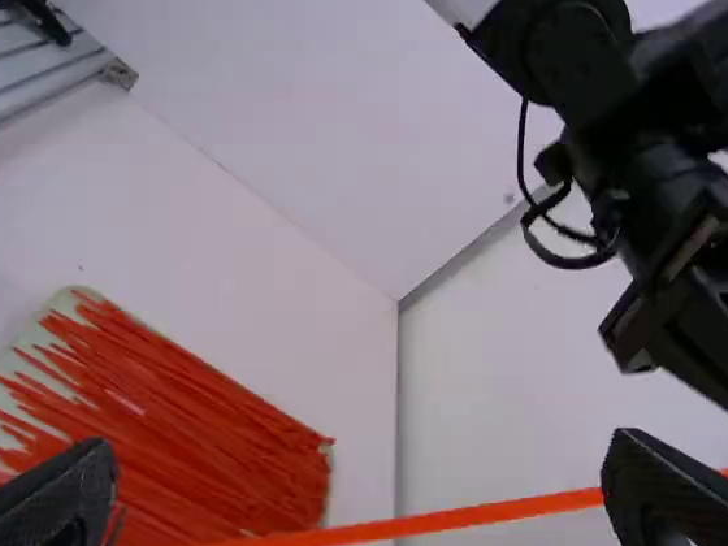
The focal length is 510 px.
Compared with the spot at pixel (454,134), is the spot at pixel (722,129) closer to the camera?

yes

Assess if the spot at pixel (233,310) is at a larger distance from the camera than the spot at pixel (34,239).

yes

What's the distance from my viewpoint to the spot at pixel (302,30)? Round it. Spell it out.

seventy-five centimetres

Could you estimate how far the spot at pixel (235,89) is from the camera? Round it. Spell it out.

eighty-one centimetres

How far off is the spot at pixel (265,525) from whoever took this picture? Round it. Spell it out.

fifty-two centimetres

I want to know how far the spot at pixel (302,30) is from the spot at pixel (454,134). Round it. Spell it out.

twenty-nine centimetres

